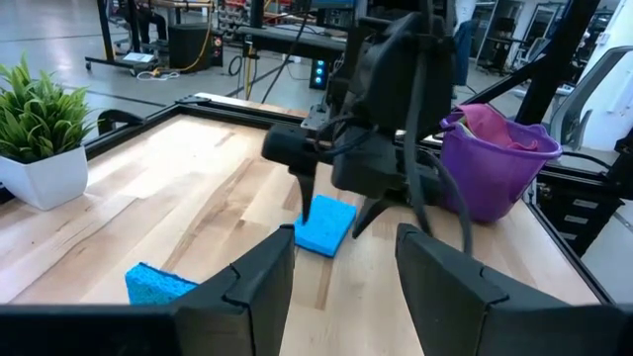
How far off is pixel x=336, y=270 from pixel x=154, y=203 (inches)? 10.2
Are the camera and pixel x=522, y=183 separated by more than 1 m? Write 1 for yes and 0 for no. 0
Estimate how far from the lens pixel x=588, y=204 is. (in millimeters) 655
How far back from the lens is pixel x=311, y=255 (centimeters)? 38.1
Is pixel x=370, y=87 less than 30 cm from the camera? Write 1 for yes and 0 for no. 1
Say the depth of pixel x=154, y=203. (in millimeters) 427
